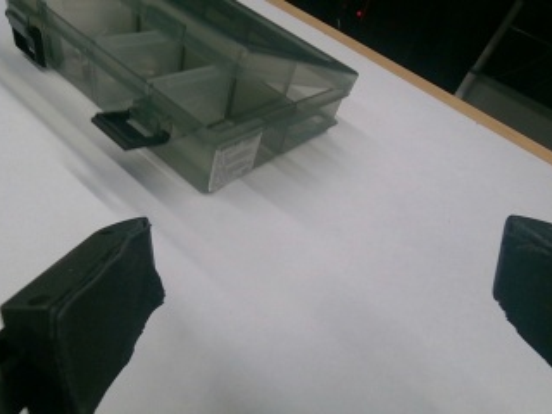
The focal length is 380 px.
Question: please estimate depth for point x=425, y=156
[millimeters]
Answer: around 297 millimeters

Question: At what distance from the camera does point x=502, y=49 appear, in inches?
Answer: around 55.6 inches

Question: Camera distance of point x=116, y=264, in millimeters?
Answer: around 72 millimeters

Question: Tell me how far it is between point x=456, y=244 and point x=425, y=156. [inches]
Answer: around 3.7 inches

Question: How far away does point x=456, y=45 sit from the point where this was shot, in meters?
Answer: around 1.568 meters

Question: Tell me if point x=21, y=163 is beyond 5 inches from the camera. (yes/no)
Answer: yes

